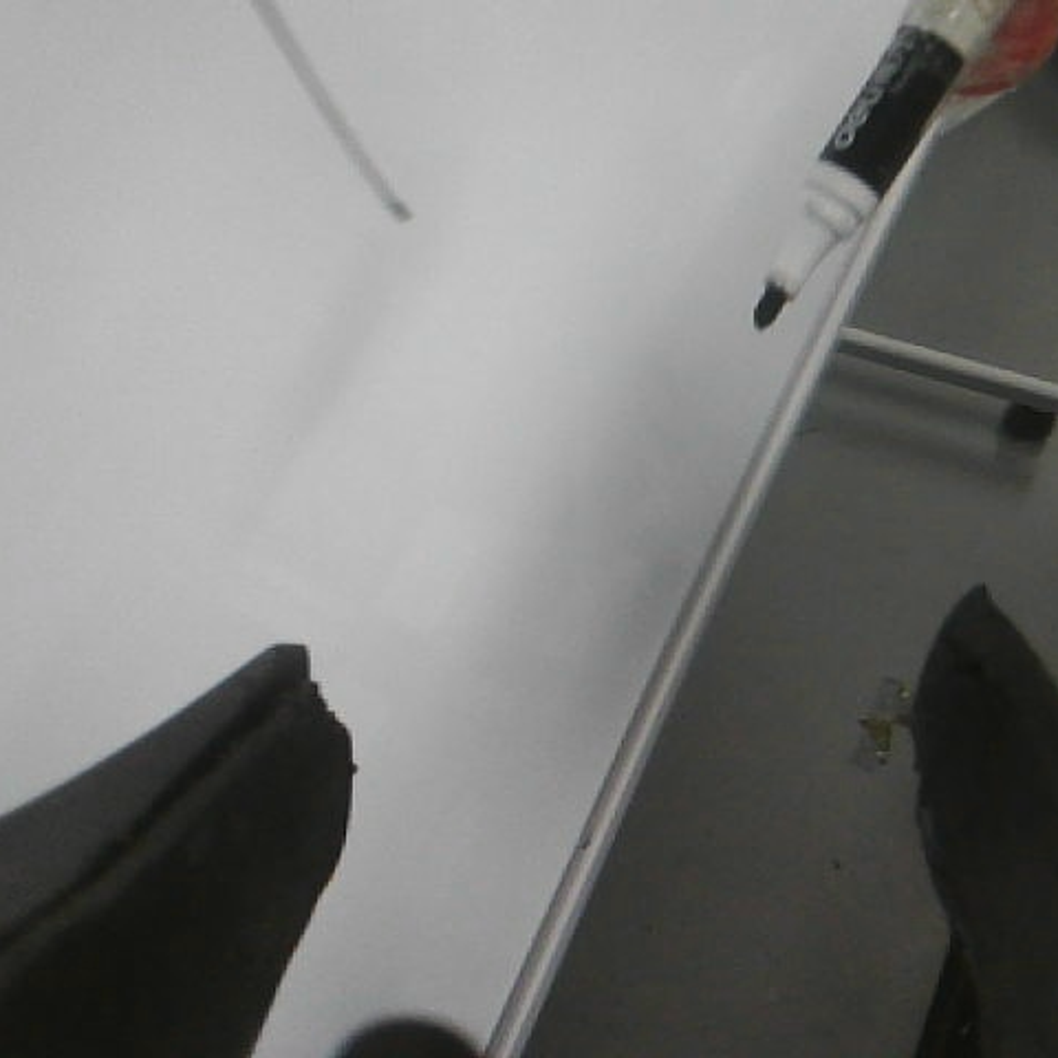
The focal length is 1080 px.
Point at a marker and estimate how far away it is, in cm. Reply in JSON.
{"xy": [944, 34], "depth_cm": 19.3}
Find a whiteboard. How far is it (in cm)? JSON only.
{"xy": [243, 413], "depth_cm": 33.6}
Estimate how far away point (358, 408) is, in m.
0.363
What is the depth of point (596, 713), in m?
0.441
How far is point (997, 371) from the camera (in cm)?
114.8
